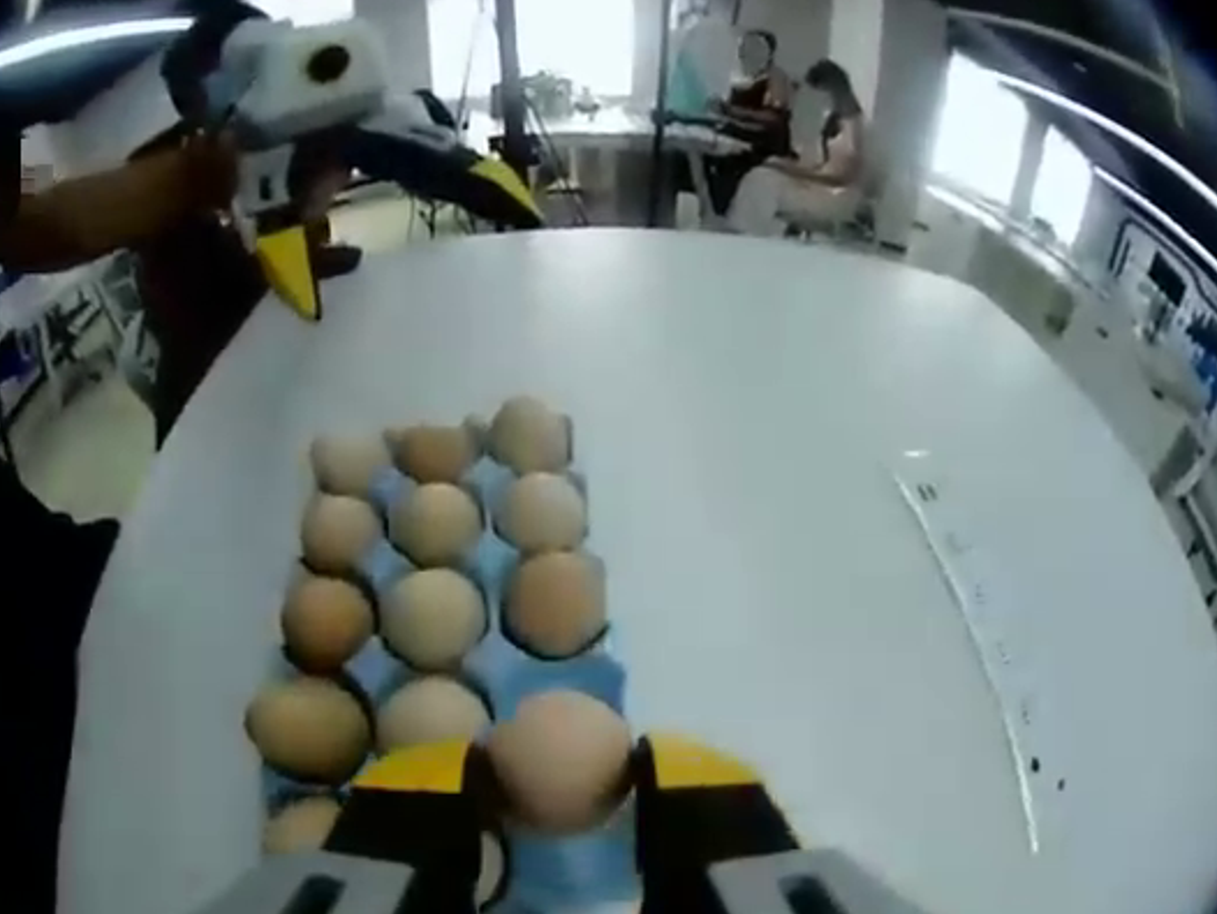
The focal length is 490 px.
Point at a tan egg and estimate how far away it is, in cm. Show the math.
Pixel: (431, 607)
Edge pixels: (382, 620), (484, 620)
Size in the image = 484 − 382 = 102 px
Actual size ≈ 3.8 cm
Depth = focal length × actual size / size in the image = 490 × 3.8 / 102 = 18.3 cm
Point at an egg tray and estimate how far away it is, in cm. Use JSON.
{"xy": [556, 873], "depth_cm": 13.0}
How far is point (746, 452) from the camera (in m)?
0.292
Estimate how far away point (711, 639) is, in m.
0.213
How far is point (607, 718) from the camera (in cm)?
10.9
